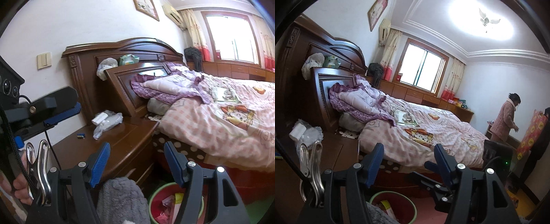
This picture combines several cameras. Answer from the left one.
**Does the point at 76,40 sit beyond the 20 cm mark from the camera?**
yes

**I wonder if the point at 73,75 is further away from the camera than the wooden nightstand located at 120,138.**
yes

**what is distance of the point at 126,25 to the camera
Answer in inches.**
around 27.8 in

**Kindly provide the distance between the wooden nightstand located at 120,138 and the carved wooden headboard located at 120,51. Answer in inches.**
around 25.2 in

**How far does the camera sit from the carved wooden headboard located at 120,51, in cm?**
around 69.3 cm

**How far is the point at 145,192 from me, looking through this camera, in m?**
around 0.509 m

